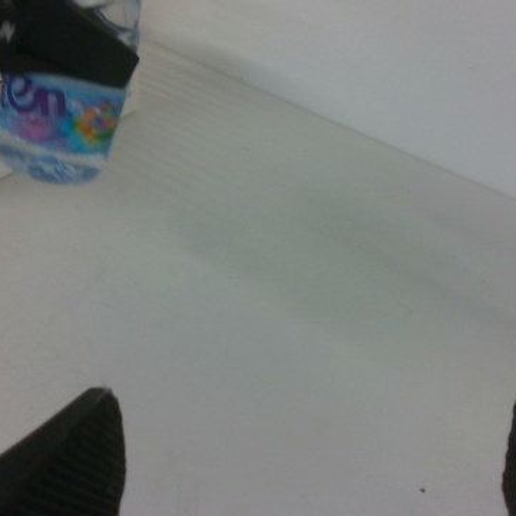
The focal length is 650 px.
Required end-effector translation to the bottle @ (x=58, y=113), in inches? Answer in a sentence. Measured from the fingertips in the gripper frame, the bottle @ (x=58, y=113) lies 4.8 in left, 1.1 in up and 9.0 in forward.
